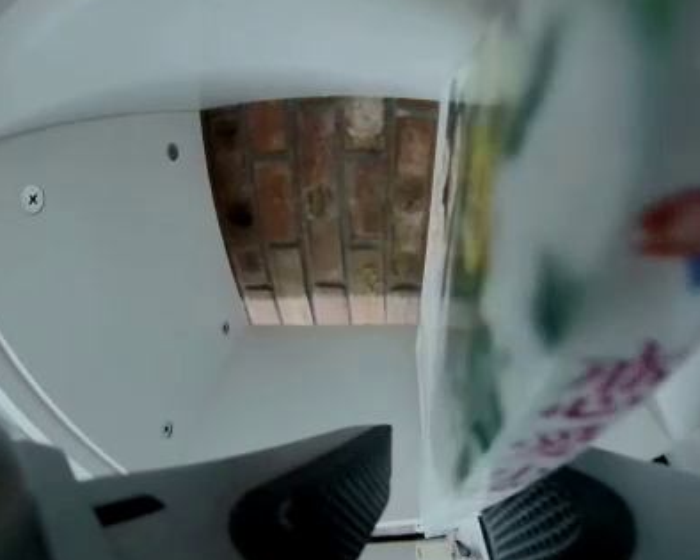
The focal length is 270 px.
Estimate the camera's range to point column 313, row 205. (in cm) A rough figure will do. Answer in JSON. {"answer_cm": 36}
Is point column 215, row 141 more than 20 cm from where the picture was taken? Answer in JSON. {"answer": true}
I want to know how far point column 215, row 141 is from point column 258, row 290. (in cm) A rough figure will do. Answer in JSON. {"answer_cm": 22}
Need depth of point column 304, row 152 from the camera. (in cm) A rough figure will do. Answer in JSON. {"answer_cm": 32}
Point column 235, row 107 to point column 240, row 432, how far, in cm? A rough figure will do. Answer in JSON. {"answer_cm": 35}
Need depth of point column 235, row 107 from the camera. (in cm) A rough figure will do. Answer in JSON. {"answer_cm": 30}
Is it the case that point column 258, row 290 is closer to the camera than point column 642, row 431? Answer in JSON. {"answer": false}
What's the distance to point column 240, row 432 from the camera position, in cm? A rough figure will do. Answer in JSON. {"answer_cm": 22}
